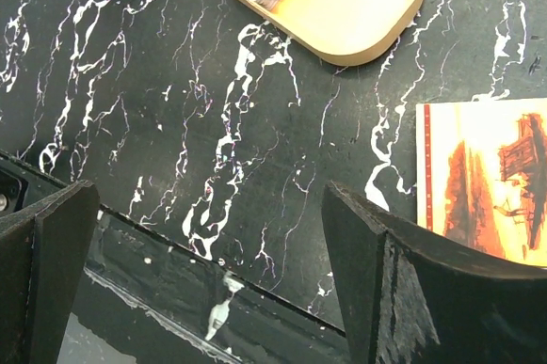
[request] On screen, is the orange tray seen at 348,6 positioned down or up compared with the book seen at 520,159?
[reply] up
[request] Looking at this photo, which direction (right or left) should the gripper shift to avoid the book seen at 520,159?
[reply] left
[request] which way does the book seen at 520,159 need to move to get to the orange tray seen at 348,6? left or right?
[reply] left
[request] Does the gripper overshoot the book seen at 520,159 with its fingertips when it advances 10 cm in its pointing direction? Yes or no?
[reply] yes
